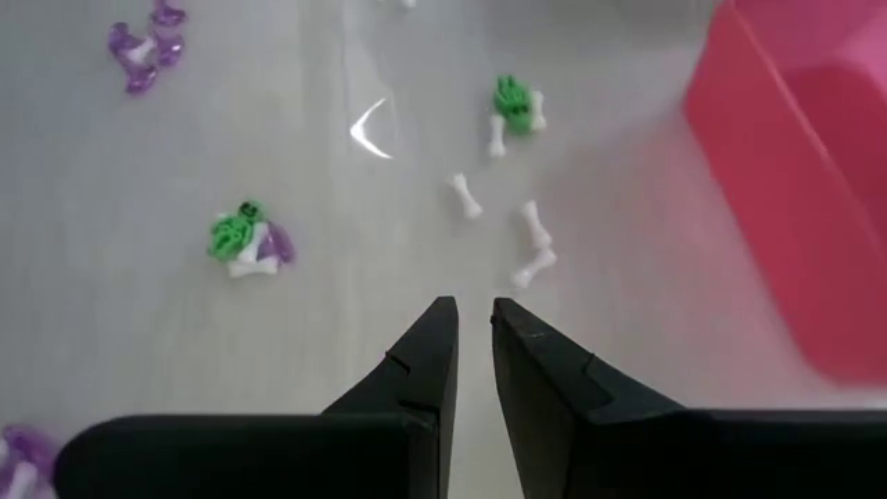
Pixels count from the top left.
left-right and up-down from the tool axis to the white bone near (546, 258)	Right: 0.040m and down: 0.027m.
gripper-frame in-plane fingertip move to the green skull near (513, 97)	Right: 0.028m and up: 0.045m.
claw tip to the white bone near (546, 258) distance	0.120m.
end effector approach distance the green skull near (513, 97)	0.166m.
